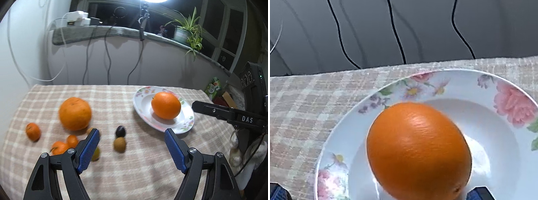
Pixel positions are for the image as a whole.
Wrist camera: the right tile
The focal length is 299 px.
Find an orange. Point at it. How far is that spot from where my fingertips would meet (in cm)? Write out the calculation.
Where the fingertips would meet: at (376, 194), depth ≈ 12.9 cm
Orange: at (419, 154), depth ≈ 16.6 cm
Forward = object depth − fingertip depth = 16.6 − 12.9 = 3.7 cm
Right of the fingertips ≈ 2.4 cm
Down from the fingertips ≈ -1.3 cm
Total distance = √(forward² + right² + down²) = √(3.7² + 2.4² + (-1.3)²) = 4.6 cm
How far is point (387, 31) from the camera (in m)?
0.538
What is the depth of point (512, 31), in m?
0.445
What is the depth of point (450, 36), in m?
0.498
